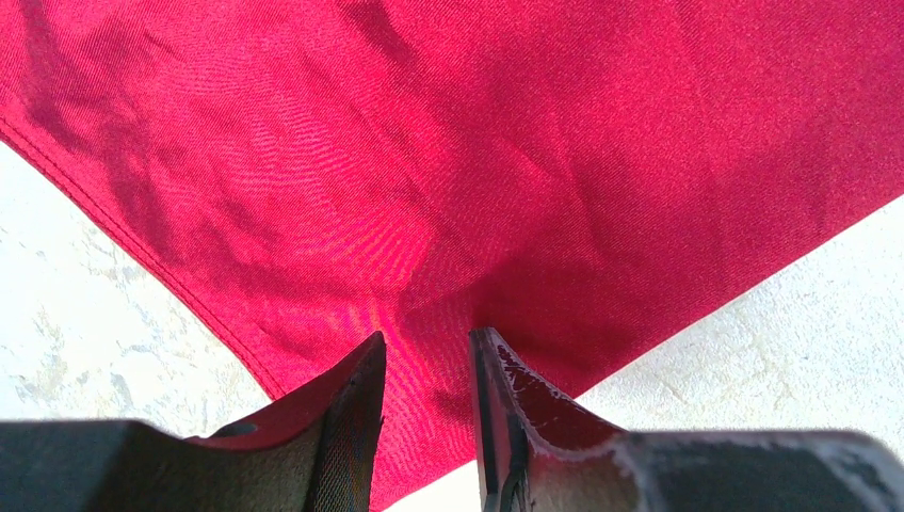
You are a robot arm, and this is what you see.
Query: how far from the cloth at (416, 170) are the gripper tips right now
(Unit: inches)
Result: 2.1 inches
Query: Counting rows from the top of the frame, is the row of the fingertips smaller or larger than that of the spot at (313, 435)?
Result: smaller
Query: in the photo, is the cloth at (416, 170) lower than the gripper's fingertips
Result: no
